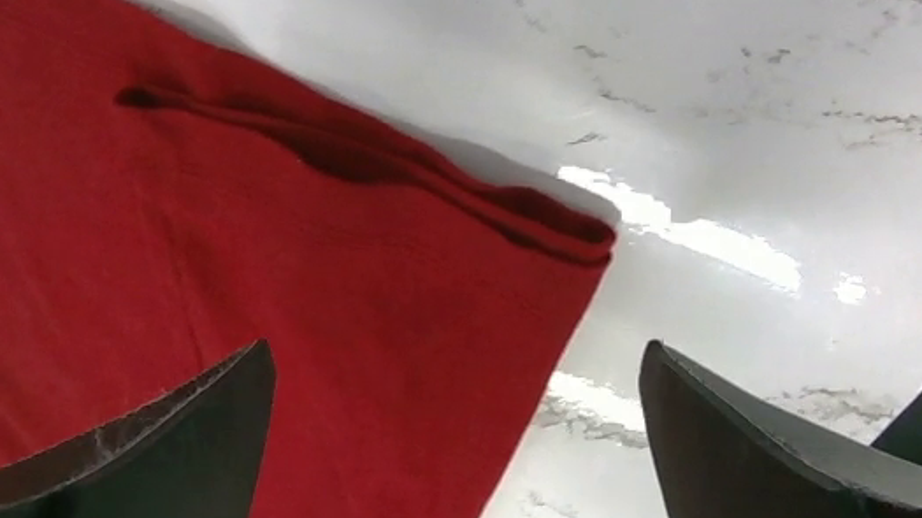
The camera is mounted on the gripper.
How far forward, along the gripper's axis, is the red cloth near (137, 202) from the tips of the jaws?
83 mm or so.
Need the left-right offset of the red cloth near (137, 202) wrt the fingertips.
Looks like 106 mm left.
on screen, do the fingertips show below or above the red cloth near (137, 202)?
The fingertips appear below the red cloth near (137, 202) in the camera image.
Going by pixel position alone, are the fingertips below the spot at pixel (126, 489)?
No.
